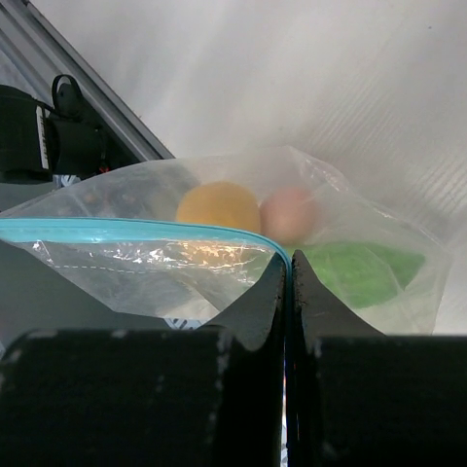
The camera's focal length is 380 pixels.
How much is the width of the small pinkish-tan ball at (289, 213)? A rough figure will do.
2 in
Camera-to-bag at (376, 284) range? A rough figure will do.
12 in
